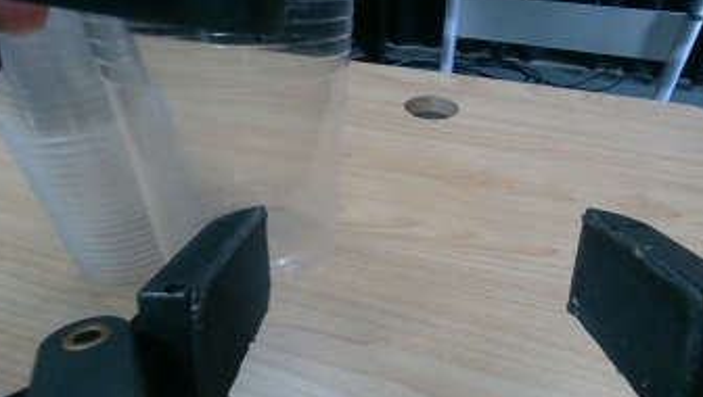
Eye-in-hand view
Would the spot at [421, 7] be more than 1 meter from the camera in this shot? Yes.
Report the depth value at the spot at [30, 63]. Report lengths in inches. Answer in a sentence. In this image, the depth of the spot at [30, 63] is roughly 7.2 inches.
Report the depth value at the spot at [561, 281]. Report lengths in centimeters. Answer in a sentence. The camera is separated from the spot at [561, 281] by 24.5 centimeters.
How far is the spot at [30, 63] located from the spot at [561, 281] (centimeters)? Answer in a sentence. A straight line from the spot at [30, 63] to the spot at [561, 281] would be 26.7 centimeters long.
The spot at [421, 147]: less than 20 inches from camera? Yes.
